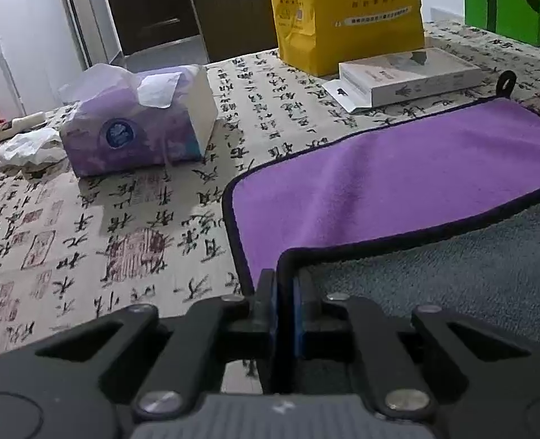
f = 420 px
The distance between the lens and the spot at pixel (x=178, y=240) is 0.284m.
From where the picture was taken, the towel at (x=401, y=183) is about 0.278m away.
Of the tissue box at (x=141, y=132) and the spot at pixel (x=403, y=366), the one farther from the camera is the tissue box at (x=141, y=132).
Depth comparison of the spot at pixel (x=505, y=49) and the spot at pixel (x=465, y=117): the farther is the spot at pixel (x=505, y=49).
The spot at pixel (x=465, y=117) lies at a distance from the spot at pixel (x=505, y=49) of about 0.253m.
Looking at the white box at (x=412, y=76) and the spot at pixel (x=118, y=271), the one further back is the white box at (x=412, y=76).
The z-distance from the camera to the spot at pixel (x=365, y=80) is 0.392m.
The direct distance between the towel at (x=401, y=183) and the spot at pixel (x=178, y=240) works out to 0.157m.
